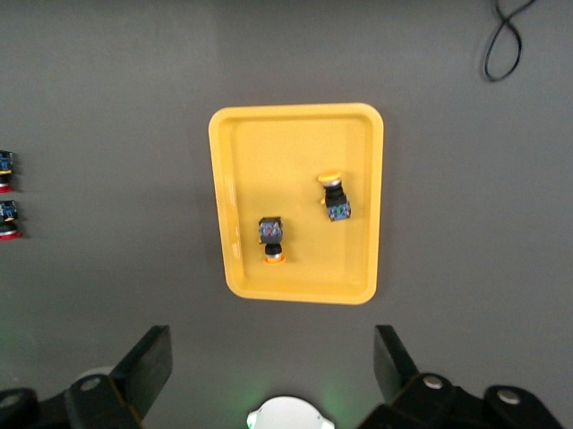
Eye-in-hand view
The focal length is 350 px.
Any idea how wide the yellow tray is? -> about 0.262 meters
